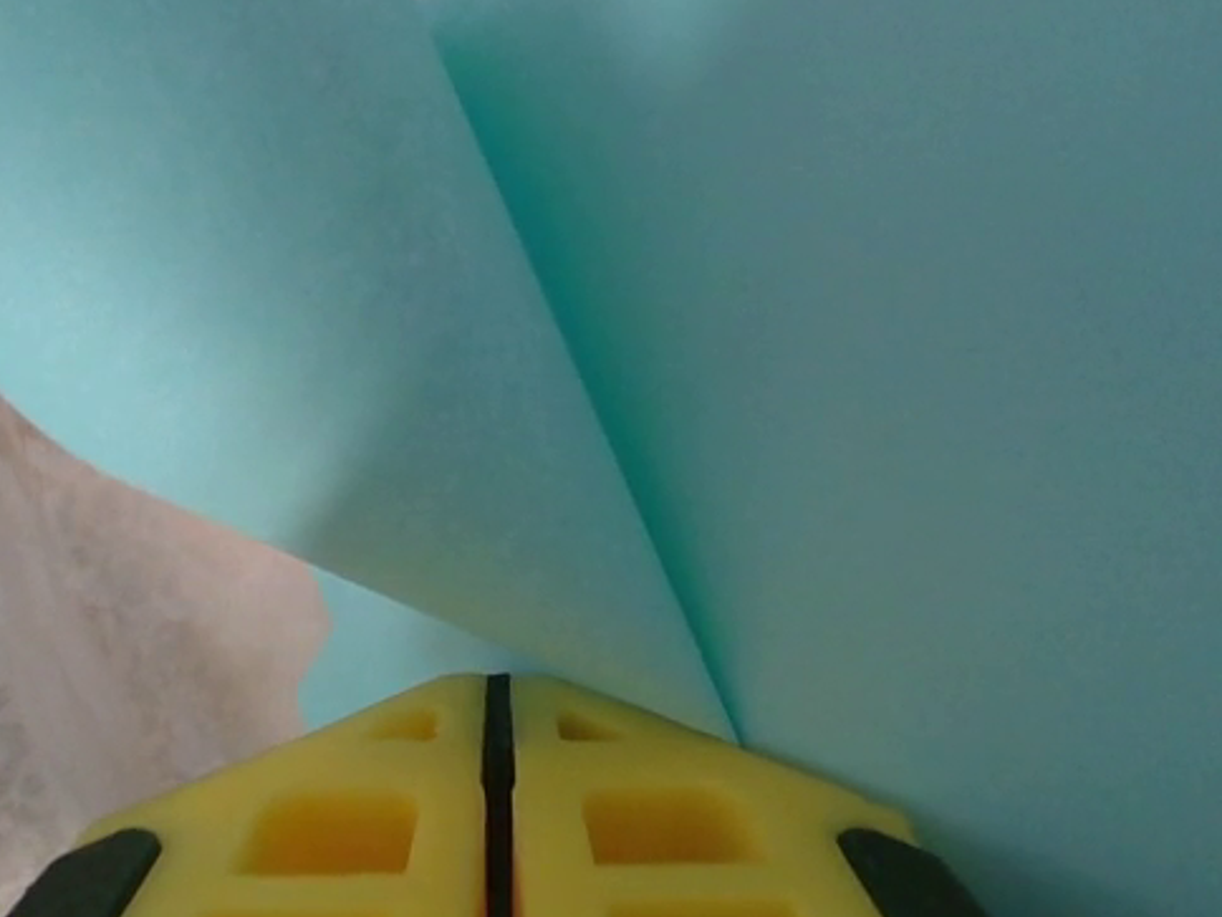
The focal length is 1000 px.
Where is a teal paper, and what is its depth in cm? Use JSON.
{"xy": [177, 180], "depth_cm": 5.7}
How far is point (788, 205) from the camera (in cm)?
6.3
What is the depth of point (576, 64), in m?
0.072
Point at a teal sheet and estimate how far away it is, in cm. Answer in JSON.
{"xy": [844, 299], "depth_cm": 6.2}
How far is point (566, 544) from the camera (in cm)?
6.8
